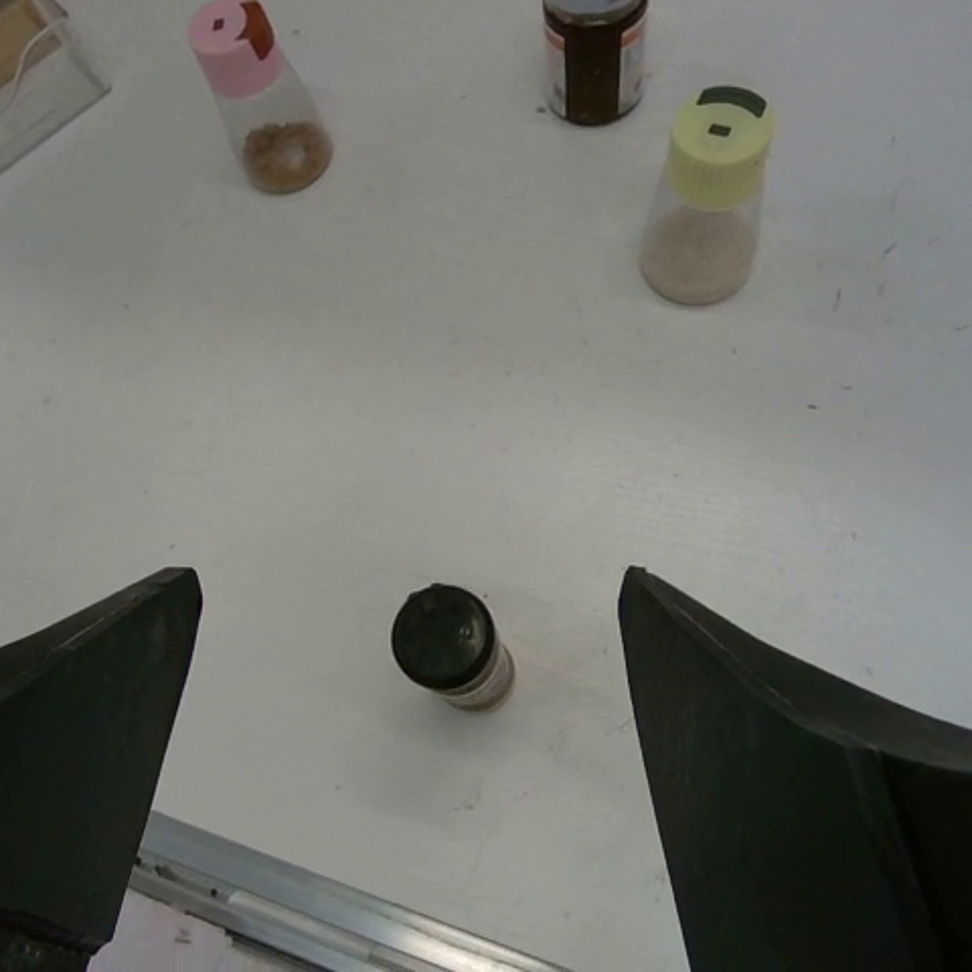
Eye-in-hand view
Measure the sideways offset of the pink cap at pixel (229, 35) from the jaws. Report lengths in mm. Roughly is fine.
Answer: Left: 115 mm.
Sideways move to line up with the pale yellow cap at pixel (719, 140), please. Report lengths in mm. Roughly is fine.
Answer: Right: 133 mm.
how far in front of the tool tip is the pale yellow cap at pixel (719, 140), along the approach
Report lengths in mm. Roughly is fine.
Answer: 276 mm.
How far left or right should I steer the arm to line up with the jar at pixel (280, 140) in mm? Roughly is fine.
Answer: Left: 98 mm.
